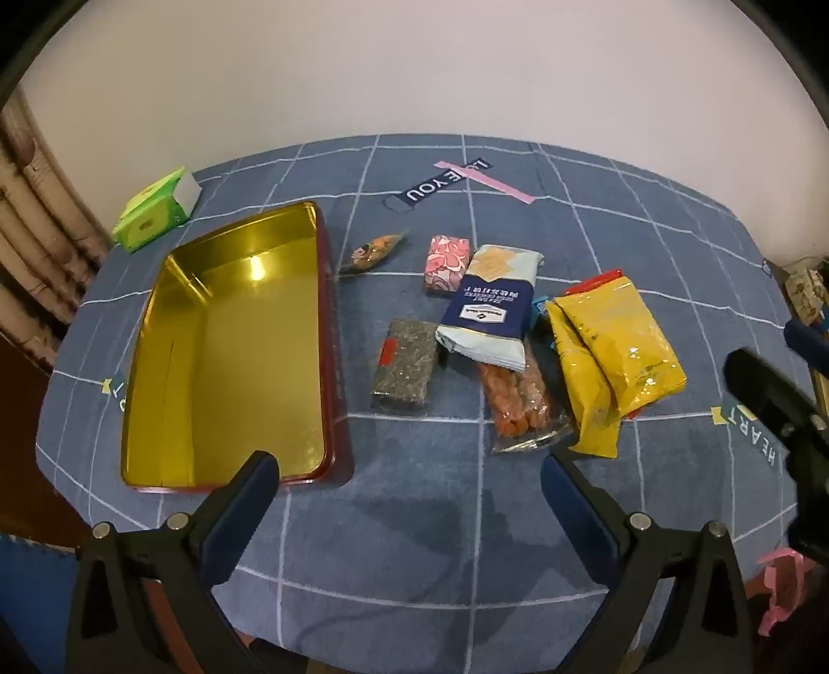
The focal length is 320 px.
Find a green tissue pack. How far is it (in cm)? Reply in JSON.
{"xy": [165, 204], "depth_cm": 30.9}
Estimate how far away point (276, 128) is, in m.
0.385
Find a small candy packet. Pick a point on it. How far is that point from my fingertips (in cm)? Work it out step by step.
Where the fingertips would meet: pixel (408, 441), depth: about 13.1 cm
Small candy packet: pixel (447, 261), depth: about 24.0 cm
Forward = object depth - fingertip depth = 24.0 - 13.1 = 10.9 cm
Right of the fingertips: about 3.0 cm
Down from the fingertips: about -11.1 cm
Straight-line distance = sqrt(forward^2 + right^2 + down^2) = sqrt(10.9^2 + 3.0^2 + (-11.1)^2) = 15.8 cm
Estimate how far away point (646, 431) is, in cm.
18.9
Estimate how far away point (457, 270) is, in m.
0.236
